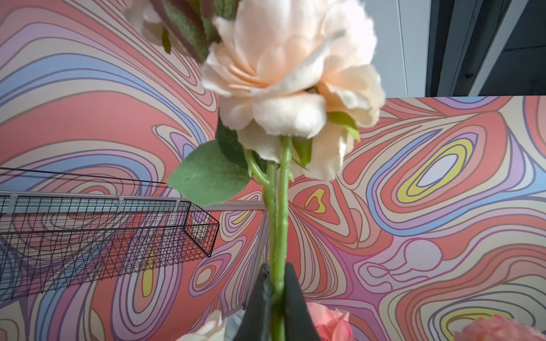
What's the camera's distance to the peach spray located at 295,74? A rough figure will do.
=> 64mm.
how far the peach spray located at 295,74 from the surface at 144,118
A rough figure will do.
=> 556mm.
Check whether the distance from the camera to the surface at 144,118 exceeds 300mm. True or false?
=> True.
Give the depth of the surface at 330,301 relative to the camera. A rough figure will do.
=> 694mm.
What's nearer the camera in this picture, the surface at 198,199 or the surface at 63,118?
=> The surface at 198,199.
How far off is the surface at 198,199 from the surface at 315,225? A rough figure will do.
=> 721mm.
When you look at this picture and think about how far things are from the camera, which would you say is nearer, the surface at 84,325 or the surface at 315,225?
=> The surface at 84,325.
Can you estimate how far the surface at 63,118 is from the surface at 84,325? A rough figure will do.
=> 457mm.
